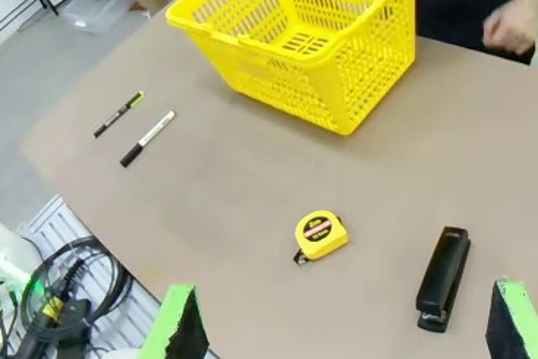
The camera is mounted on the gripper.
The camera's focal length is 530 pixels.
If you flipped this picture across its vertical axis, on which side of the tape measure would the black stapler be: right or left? Left
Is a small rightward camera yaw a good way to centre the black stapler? Yes
